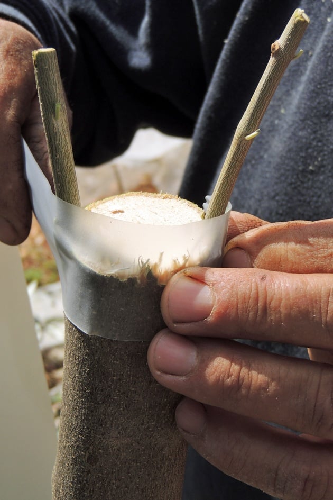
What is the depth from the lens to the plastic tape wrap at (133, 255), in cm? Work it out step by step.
Edges: (24, 170), (226, 233)
Physical size across the view ~ 6.4 cm
Size in the image = sqrt((226 - 24)**2 + (233 - 170)**2) = 212 px
Focal length ~ 990 px
Depth = focal length * physical size / size in the image = 990 * 6.4 / 212 = 29.9 cm
